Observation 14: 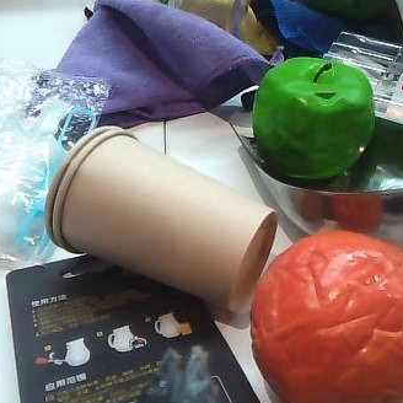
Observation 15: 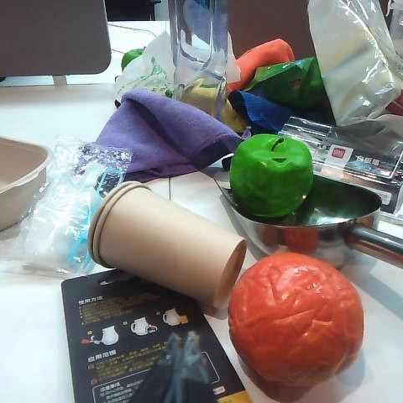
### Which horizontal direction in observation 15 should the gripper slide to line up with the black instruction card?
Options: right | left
left

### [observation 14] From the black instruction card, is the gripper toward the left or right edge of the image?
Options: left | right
right

